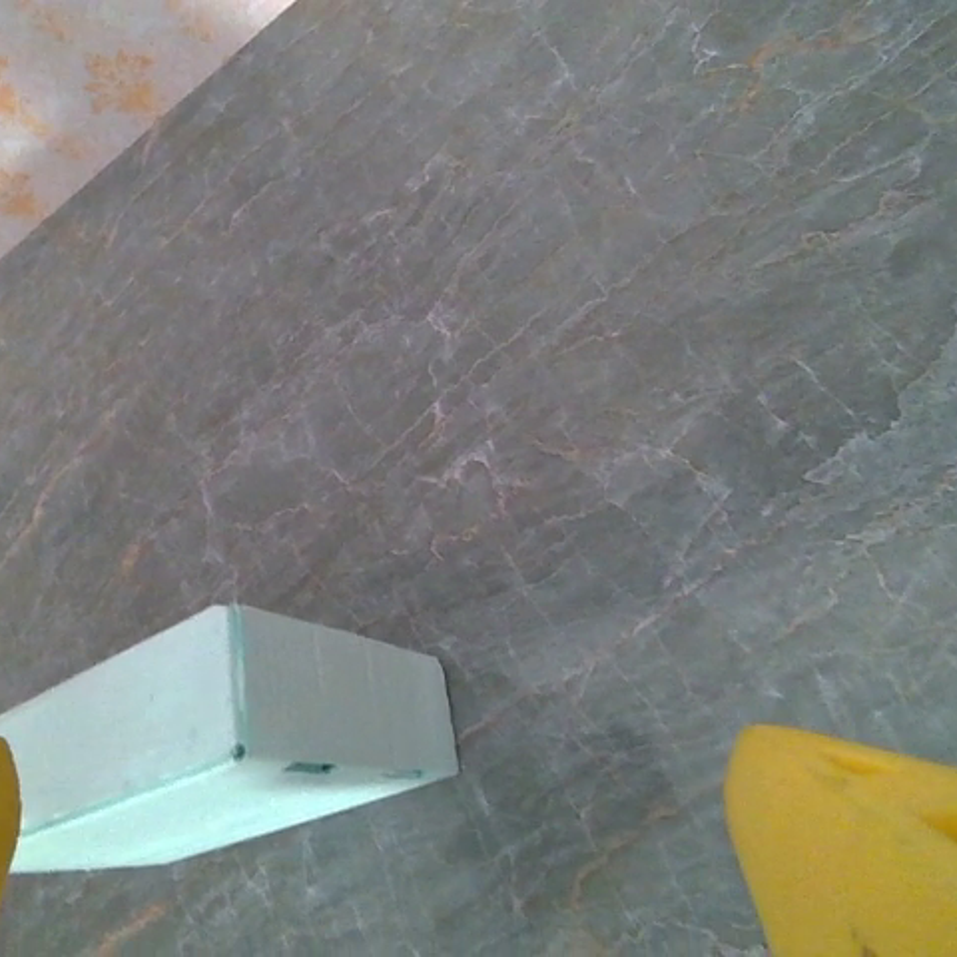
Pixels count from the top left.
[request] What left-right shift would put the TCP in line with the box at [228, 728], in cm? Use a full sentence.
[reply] The side offset from the fingertips to the box at [228, 728] works out to 3.4 cm to the left.
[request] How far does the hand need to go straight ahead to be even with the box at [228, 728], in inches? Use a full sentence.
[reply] The forward offset of the box at [228, 728] from the gripper's fingertips along the approach axis is 3.0 in.
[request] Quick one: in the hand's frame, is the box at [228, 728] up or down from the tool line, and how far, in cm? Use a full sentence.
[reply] The up/down offset of the box at [228, 728] from the tool axis, in the tool frame, is 6.9 cm down.
